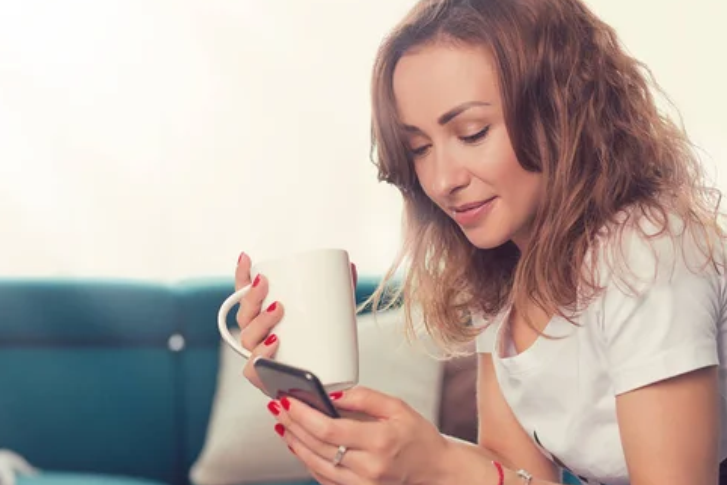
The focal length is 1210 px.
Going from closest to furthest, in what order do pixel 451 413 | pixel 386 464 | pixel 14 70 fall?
pixel 386 464
pixel 451 413
pixel 14 70

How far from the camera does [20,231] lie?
352 cm

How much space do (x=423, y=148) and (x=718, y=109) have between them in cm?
269

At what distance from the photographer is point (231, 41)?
143 inches

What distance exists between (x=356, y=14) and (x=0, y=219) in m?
1.22

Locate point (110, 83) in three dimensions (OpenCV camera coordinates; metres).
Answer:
(-0.74, -0.47, 3.57)

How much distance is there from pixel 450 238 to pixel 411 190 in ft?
0.37

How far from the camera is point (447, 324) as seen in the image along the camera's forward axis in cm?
170

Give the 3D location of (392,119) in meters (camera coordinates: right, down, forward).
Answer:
(0.04, -0.15, 1.45)

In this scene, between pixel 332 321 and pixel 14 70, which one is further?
pixel 14 70

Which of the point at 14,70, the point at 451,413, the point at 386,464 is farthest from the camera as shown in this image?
the point at 14,70

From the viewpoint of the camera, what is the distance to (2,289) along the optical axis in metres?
3.07

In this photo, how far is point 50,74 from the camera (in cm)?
354

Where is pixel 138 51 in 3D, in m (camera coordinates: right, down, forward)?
(-0.66, -0.56, 3.58)

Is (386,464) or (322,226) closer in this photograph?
(386,464)

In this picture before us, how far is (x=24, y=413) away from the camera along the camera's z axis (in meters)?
3.05

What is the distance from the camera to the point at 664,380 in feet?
4.05

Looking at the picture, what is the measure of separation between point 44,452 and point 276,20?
1446 millimetres

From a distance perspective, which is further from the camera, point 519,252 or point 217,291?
point 217,291

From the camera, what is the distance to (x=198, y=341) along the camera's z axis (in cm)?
316

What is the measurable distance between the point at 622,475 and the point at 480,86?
469mm

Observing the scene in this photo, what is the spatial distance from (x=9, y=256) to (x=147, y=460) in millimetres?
801

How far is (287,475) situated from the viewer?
293 centimetres
